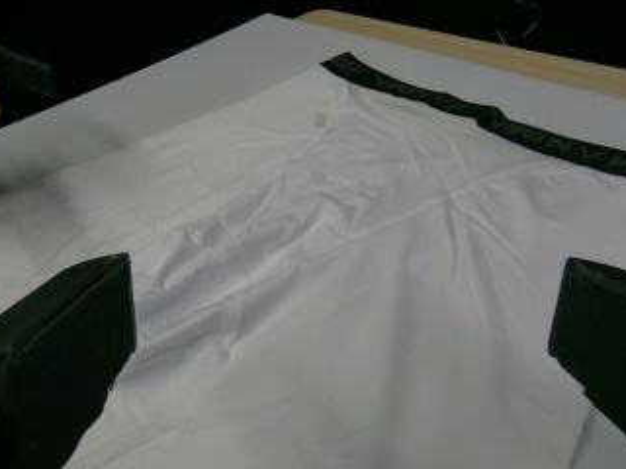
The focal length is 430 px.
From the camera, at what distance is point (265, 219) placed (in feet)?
0.974

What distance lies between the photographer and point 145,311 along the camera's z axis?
24.9cm

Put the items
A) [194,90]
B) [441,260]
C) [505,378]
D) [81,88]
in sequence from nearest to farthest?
[505,378]
[441,260]
[194,90]
[81,88]

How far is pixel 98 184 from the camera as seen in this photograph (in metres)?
0.368

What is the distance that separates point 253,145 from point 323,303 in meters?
0.189

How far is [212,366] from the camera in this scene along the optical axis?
0.220 metres

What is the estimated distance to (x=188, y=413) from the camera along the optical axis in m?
0.206

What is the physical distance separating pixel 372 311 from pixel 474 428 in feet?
0.244

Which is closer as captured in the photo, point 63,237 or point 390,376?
point 390,376

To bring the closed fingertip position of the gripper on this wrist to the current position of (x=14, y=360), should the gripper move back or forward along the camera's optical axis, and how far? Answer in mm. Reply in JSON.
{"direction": "back", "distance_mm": 59}

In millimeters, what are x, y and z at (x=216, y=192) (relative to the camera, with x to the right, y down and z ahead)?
(-77, -33, 335)

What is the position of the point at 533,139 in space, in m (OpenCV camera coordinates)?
(0.164, -0.071, 0.323)

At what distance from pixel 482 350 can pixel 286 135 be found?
24.7 cm

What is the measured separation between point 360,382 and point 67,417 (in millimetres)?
161

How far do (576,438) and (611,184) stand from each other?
0.562 ft

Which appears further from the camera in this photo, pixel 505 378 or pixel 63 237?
pixel 63 237

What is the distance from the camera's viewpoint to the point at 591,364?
0.260 feet

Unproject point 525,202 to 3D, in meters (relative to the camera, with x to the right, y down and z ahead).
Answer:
(0.135, -0.021, 0.274)

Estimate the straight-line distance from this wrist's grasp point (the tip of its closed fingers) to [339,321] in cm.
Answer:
12.6

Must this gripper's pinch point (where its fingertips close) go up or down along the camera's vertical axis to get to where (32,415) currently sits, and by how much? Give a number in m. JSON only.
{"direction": "down", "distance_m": 0.018}

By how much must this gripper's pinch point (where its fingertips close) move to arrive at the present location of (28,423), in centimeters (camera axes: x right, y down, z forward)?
(-4.4, 1.9, -5.7)

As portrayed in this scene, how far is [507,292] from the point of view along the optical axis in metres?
0.232

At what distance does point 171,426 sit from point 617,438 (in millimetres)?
194

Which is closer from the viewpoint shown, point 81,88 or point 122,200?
point 122,200

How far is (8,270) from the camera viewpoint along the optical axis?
0.303 m

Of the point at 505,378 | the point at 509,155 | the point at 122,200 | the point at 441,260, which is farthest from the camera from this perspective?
the point at 122,200

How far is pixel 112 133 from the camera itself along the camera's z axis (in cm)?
43.3
